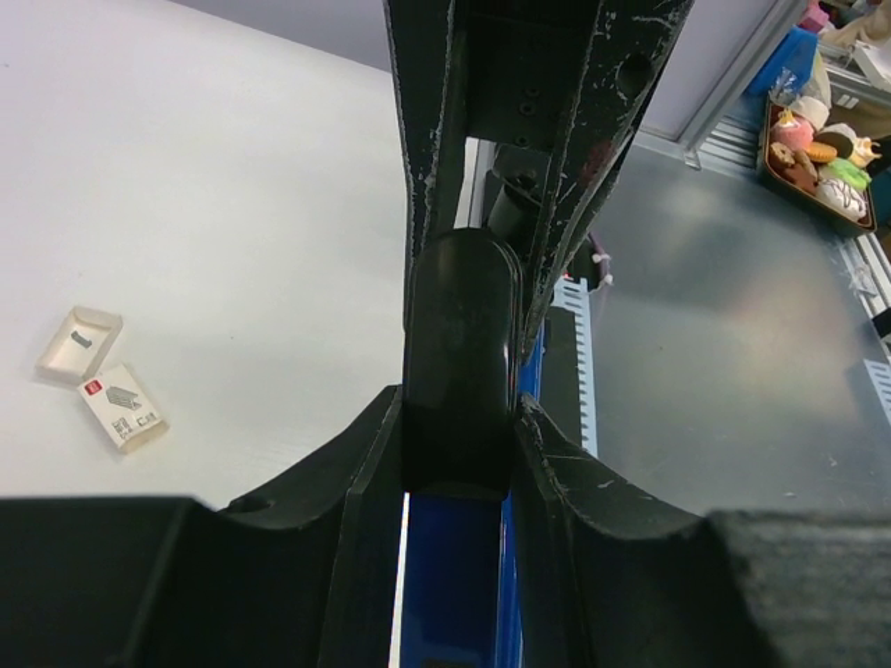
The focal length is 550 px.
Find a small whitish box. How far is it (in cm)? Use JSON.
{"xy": [119, 402], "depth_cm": 34.5}
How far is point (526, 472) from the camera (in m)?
0.10
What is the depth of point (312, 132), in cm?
57.2
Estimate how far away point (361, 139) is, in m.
0.59
